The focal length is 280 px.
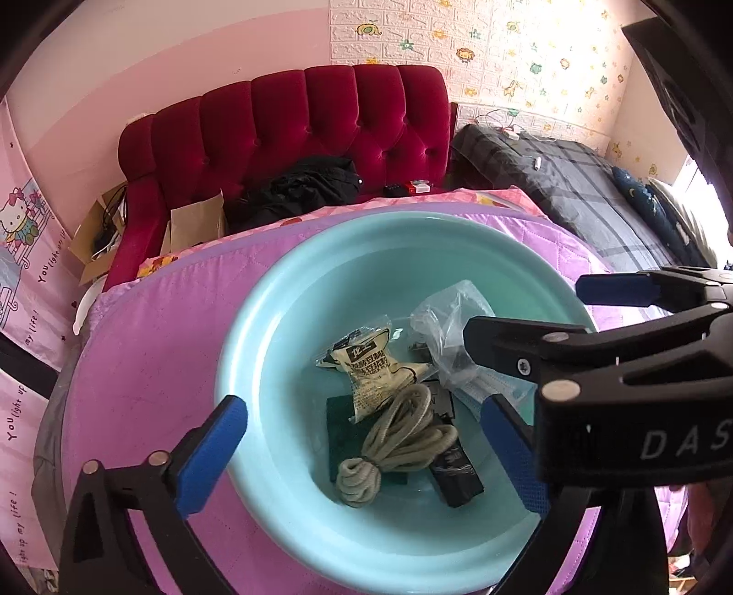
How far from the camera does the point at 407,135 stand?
2.905 ft

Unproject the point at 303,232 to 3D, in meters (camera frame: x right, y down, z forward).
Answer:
(-0.074, -0.109, 0.345)

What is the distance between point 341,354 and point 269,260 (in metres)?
0.16

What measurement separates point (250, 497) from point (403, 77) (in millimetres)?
1170

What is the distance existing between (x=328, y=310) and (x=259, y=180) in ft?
2.70

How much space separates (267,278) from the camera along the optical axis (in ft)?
0.62

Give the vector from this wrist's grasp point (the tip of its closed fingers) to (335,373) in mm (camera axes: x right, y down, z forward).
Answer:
(-23, 14, 111)

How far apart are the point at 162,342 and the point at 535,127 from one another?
1763 mm

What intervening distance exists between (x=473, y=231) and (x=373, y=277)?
9.6 centimetres

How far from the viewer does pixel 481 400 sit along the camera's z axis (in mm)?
208

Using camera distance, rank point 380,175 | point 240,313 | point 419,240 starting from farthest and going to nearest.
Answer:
point 380,175 > point 419,240 > point 240,313

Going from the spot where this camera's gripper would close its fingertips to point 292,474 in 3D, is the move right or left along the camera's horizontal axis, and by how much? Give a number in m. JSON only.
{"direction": "left", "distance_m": 0.044}

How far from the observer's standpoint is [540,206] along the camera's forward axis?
790mm

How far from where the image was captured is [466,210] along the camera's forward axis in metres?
0.37

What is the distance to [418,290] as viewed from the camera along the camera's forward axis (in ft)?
0.84

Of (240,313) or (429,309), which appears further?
(429,309)

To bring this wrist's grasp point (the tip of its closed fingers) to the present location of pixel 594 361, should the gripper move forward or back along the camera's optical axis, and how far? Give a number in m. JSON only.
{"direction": "back", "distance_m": 0.083}

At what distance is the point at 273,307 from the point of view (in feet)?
0.62

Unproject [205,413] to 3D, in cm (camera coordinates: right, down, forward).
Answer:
(-14.6, 9.0, 22.4)

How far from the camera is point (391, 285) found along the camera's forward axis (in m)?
0.25

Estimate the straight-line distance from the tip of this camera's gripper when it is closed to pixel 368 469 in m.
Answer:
0.08

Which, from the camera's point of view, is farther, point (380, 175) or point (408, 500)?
point (380, 175)

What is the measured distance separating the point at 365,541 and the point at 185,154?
106.8 cm

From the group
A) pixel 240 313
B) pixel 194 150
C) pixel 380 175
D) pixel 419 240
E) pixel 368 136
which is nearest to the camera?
pixel 240 313

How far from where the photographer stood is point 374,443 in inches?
7.49

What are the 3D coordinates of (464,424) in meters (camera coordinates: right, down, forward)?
(0.090, 0.094, 0.223)

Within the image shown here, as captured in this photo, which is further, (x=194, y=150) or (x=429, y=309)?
(x=194, y=150)
